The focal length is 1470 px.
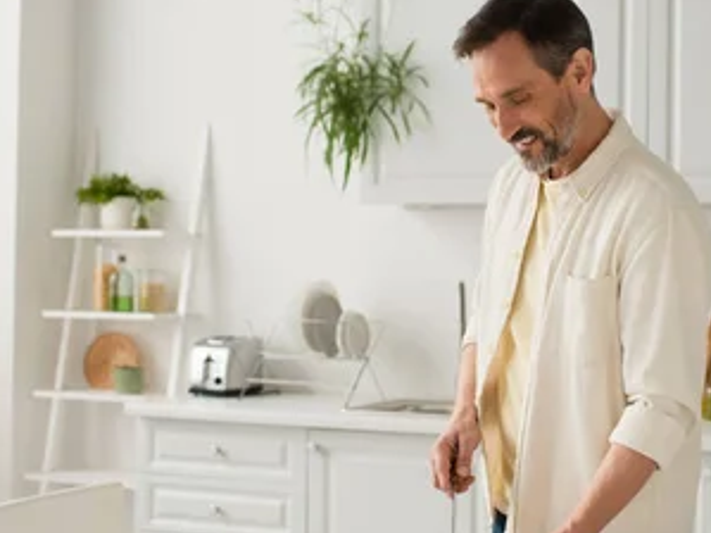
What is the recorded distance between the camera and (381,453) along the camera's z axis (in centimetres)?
410

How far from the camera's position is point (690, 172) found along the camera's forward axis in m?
3.96

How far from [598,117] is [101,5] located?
11.1ft

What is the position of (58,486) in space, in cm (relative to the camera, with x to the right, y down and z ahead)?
(-103, 76, 513)

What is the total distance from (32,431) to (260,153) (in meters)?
1.25

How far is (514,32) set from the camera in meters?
2.18

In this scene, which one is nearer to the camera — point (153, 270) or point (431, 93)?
point (431, 93)

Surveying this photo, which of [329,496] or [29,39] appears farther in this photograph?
[29,39]

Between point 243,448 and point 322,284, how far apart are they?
2.12ft

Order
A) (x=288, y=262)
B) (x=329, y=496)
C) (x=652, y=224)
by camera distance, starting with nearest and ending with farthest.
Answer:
(x=652, y=224)
(x=329, y=496)
(x=288, y=262)

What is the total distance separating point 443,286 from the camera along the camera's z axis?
185 inches

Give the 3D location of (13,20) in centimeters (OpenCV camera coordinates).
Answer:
(-117, -84, 510)

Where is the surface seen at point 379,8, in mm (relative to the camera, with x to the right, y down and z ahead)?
(72, -775, 4417)

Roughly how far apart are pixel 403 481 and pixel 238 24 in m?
1.82

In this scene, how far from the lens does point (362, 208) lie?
484 centimetres

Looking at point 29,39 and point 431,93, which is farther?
point 29,39

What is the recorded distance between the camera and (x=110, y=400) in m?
4.91

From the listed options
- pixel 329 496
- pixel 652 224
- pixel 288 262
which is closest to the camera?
pixel 652 224

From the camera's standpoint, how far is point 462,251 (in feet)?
15.3

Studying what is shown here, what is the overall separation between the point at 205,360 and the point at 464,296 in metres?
0.84

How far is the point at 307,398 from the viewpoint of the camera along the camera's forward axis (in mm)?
4659

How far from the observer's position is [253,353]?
4672 millimetres

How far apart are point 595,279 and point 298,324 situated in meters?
2.52
